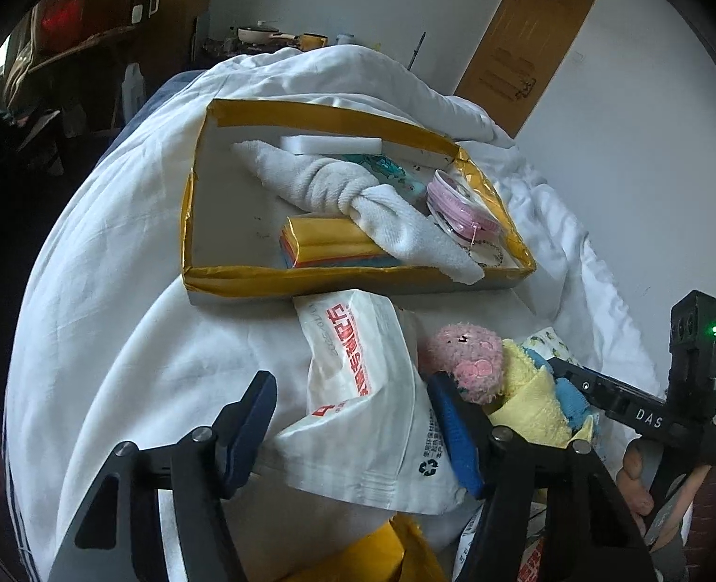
The yellow towel at (533,393) is how far from the gold-edged box at (241,275) (inches)? Round it.
6
What's the distance from my viewpoint to the yellow towel at (533,393) (inches)? Round it.
5
Which is closer: the knotted white towel at (345,190), the gold-edged box at (241,275)?
gold-edged box
Would you say the point at (525,117) sits under 40 inches away from the camera?
Nope
hey which is further back, the pink pouch at (457,209) or the yellow cloth pack at (330,242)
pink pouch
Which sits closer to the camera, the point at (219,367) or the point at (444,413), in this frame?
point at (444,413)
What's the as-the-crow-flies distance from the pink pouch at (457,209) to the knotted white towel at (345,190) (inches)? Round it.
4
Now find how far the point at (525,117) is from the yellow cloth pack at (330,242). [inches] Round it.
87
